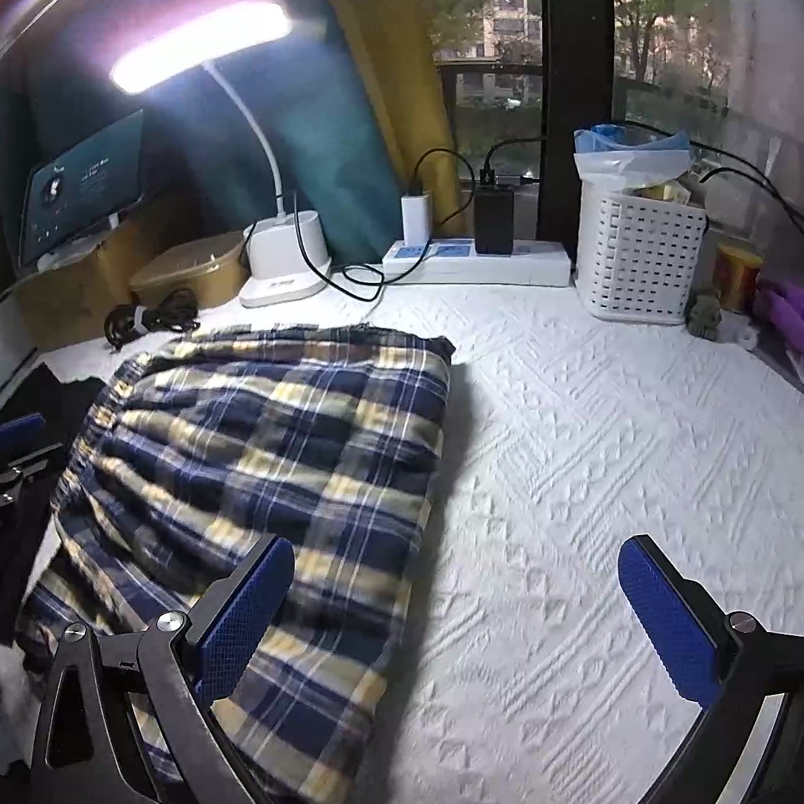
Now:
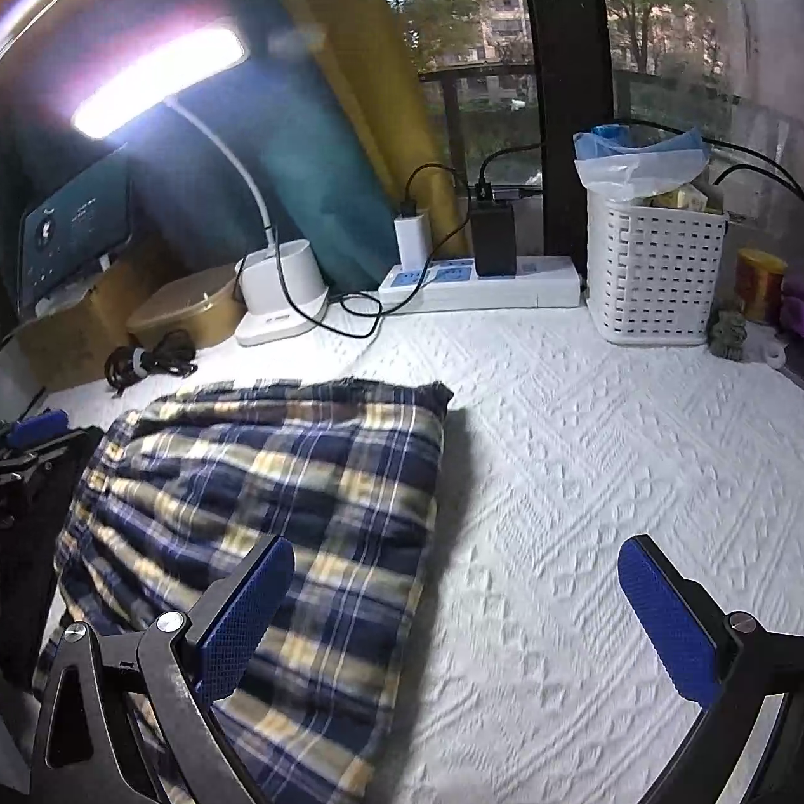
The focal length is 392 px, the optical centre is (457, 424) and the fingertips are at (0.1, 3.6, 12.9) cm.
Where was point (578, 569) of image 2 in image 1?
[571, 498]
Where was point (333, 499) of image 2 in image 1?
[349, 426]
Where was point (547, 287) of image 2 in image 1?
[540, 267]
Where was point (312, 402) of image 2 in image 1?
[330, 342]
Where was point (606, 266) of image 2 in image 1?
[596, 248]
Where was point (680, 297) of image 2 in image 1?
[662, 279]
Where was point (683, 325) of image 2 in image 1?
[663, 306]
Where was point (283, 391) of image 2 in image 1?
[302, 333]
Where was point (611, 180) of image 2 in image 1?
[606, 172]
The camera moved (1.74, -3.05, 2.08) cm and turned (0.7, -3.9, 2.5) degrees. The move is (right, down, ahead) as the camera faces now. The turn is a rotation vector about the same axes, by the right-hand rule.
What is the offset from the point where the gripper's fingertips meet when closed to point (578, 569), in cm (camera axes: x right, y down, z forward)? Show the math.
Same point in image 1: (571, 498)
Lens distortion: too large to triangulate
Depth ~ 16.9 cm
Right of the camera ~ 5.7 cm
Down from the camera ~ 6.8 cm
Offset = (right, down, depth) - fingertips = (5.7, 6.8, 16.9) - (0.1, 3.6, 12.9) = (5.6, 3.2, 4.0) cm
Between the fingers? no
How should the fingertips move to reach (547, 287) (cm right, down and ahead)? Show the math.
Same point in image 1: (540, 267)
Lens distortion: too large to triangulate
Depth ~ 32.8 cm
Right of the camera ~ 8.1 cm
Down from the camera ~ -12.2 cm
Offset = (right, down, depth) - fingertips = (8.1, -12.2, 32.8) - (0.1, 3.6, 12.9) = (8.0, -15.8, 19.9) cm
Between the fingers? no
